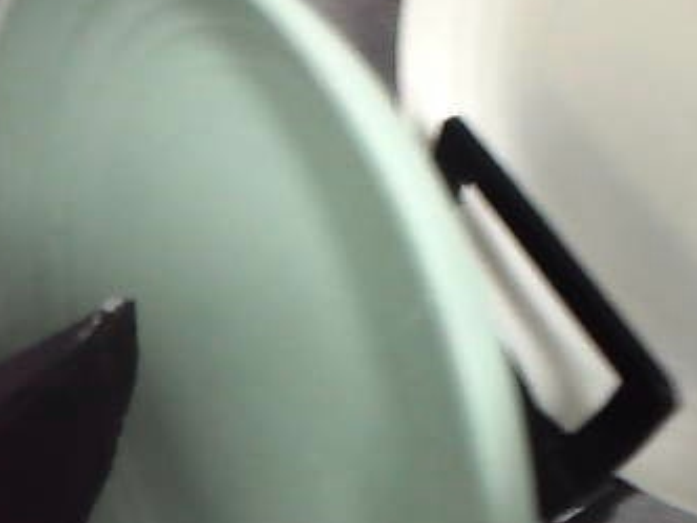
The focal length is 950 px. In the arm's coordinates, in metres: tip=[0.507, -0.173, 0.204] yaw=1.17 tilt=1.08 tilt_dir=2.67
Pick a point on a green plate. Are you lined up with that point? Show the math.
Green plate: pixel (215, 282)
Going straight down, the gripper lands at: (448, 383)
Offset right in the image ≈ -0.047 m
Offset up in the image ≈ 0.051 m
Image right, in the arm's axes = (cos(yaw), sin(yaw)) = (cos(1.17), sin(1.17)) = (0.390, 0.921)
Image up, in the arm's axes = (-sin(yaw), cos(yaw)) = (-0.921, 0.390)
Move = offset right × image right + offset up × image up = -0.047 × (0.390, 0.921) + 0.051 × (-0.921, 0.390) = (-0.065, -0.023) m
New position = tip + move = (0.507, -0.173) + (-0.065, -0.023) = (0.442, -0.196) m
Distance to move = √((-0.065)² + (-0.023)²) = 0.069 m
Lined up (within 0.02 m)? 0.069 ≥ 0.02, so no
